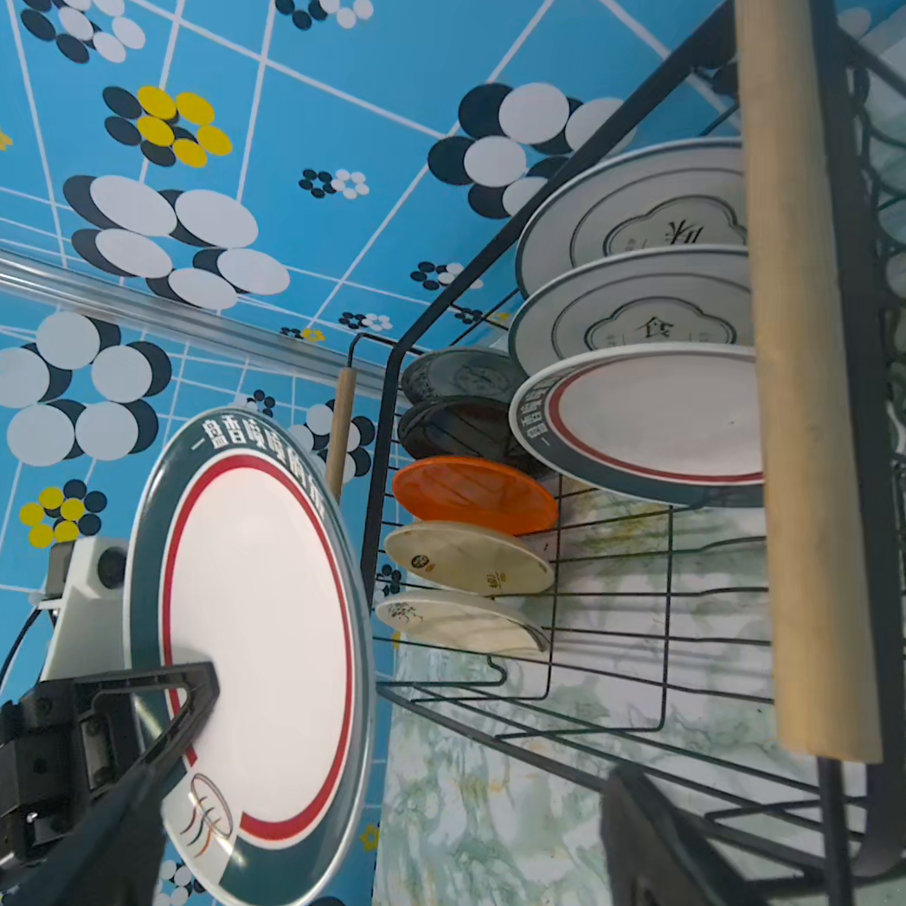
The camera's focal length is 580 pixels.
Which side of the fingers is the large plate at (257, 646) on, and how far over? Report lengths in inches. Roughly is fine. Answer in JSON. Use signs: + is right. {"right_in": -2}
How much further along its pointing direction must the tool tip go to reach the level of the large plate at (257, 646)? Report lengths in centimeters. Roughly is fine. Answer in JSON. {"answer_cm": 13}
